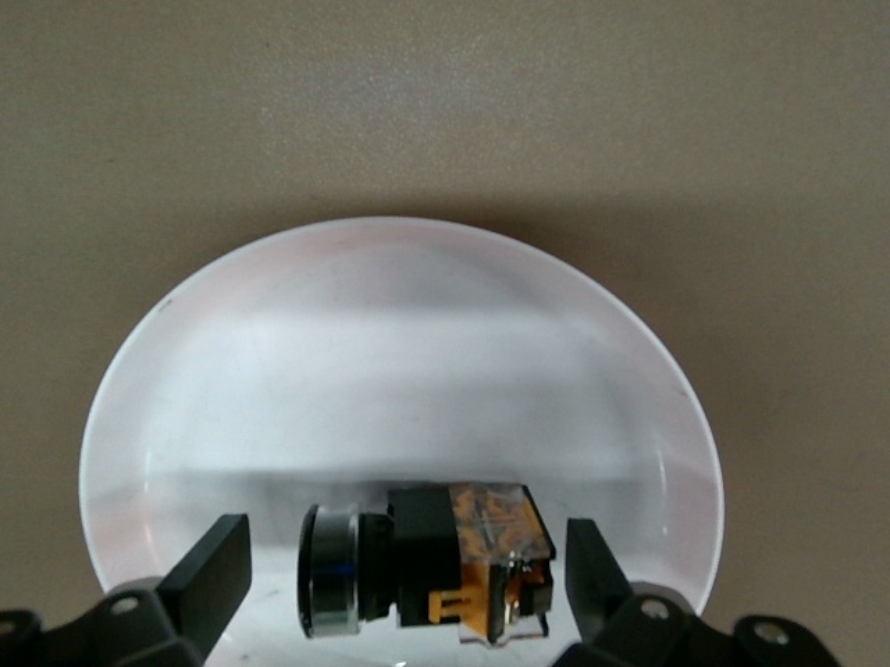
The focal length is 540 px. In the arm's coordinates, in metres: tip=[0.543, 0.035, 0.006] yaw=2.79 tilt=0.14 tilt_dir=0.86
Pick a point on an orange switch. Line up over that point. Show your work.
Orange switch: at (449, 567)
Spot straight below the gripper: (413, 531)
Offset right in the image ~ 0.013 m
Offset up in the image ~ 0.006 m (as if seen from straight overhead; perspective puts the point's pixel below the landing spot)
Image right, in the arm's axes = (cos(yaw), sin(yaw)) = (cos(2.79), sin(2.79)) = (-0.939, 0.344)
Image up, in the arm's axes = (-sin(yaw), cos(yaw)) = (-0.344, -0.939)
Move = offset right * image right + offset up * image up = 0.013 * (-0.939, 0.344) + 0.006 * (-0.344, -0.939) = (-0.014, -0.001) m
Target = tip + move = (0.543, 0.035) + (-0.014, -0.001) = (0.529, 0.034) m
Distance to move = sqrt((-0.014)**2 + (-0.001)**2) = 0.014 m
Lined up before moving (within 0.02 m)? 0.014 < 0.02, so yes
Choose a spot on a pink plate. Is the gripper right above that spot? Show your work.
Pink plate: at (403, 349)
Spot straight below the gripper: (413, 531)
Offset right in the image ~ -0.001 m
Offset up in the image ~ 0.055 m
Image right, in the arm's axes = (cos(yaw), sin(yaw)) = (cos(2.79), sin(2.79)) = (-0.939, 0.344)
Image up, in the arm's axes = (-sin(yaw), cos(yaw)) = (-0.344, -0.939)
Move = offset right * image right + offset up * image up = -0.001 * (-0.939, 0.344) + 0.055 * (-0.344, -0.939) = (-0.018, -0.052) m
Target = tip + move = (0.543, 0.035) + (-0.018, -0.052) = (0.525, -0.017) m
Distance to move = sqrt((-0.018)**2 + (-0.052)**2) = 0.055 m
Lined up (within 0.02 m)? 0.055 >= 0.02, so no
